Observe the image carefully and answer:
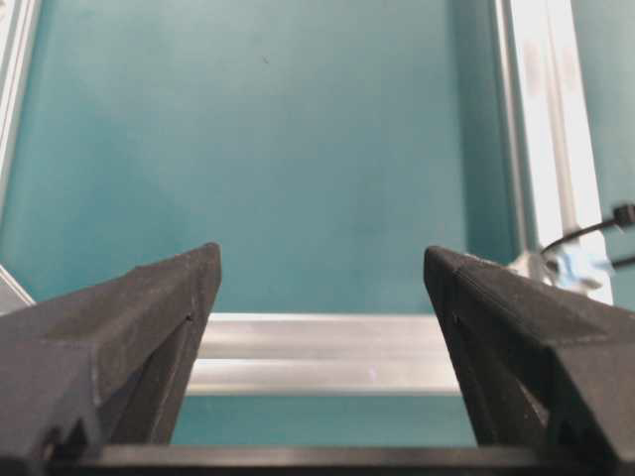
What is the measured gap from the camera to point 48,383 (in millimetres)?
88

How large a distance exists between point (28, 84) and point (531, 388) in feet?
0.982

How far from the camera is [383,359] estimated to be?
25.6cm

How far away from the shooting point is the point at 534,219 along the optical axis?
0.277m

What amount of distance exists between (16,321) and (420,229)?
0.220 metres

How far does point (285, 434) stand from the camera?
26.8 cm

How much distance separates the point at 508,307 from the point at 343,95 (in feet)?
0.759

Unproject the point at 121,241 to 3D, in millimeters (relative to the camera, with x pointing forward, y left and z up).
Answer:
(293, 86, -4)

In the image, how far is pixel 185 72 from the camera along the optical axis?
0.325m

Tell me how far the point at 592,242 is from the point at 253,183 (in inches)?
6.10

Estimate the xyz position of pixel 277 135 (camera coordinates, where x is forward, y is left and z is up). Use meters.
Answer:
(0.315, 0.014, 0.049)

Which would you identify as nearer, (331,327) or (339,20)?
(331,327)

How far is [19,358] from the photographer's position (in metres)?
0.093

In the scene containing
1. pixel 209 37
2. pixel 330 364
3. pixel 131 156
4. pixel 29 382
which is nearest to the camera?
pixel 29 382

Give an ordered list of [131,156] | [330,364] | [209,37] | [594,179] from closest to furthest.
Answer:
[330,364]
[594,179]
[131,156]
[209,37]

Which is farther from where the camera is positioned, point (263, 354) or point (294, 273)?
point (294, 273)

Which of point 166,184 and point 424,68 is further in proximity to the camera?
point 424,68

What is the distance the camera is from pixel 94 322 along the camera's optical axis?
0.351 ft

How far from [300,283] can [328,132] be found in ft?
0.261

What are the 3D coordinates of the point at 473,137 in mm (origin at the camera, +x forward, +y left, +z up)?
(319, -85, 49)

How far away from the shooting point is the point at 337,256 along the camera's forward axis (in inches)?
11.62

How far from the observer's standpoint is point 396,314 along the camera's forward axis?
28.7 cm

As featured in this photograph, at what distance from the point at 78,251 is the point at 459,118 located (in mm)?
198
